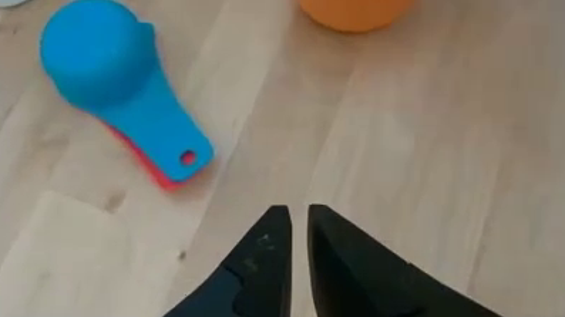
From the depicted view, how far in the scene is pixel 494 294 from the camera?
0.234 m

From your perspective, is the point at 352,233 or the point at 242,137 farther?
the point at 242,137

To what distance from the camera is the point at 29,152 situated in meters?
0.266

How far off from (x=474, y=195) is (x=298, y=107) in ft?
0.353

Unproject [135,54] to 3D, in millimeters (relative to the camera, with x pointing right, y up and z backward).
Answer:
(-84, 59, -257)

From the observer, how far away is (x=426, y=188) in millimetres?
253

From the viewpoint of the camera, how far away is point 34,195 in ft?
0.842

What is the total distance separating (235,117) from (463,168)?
5.12 inches

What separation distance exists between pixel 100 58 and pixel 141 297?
13.0cm

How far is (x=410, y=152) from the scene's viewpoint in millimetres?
260

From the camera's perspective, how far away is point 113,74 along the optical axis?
25.1 centimetres

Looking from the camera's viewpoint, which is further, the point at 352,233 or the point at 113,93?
the point at 113,93

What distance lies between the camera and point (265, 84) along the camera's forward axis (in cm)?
27.7

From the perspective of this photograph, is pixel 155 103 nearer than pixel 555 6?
Yes

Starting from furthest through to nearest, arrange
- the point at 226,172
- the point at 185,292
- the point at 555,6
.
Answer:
1. the point at 555,6
2. the point at 226,172
3. the point at 185,292

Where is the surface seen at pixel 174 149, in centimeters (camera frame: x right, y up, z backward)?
(-6.0, 0.5, -25.2)

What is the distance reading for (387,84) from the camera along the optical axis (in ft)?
0.900

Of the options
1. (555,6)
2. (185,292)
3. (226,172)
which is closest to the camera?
(185,292)

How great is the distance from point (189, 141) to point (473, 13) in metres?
0.192

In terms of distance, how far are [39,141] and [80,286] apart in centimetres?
9.2

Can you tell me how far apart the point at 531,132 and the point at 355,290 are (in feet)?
0.766

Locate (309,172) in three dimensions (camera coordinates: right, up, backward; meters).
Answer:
(0.014, -0.008, -0.258)

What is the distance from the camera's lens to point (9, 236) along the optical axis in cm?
24.9
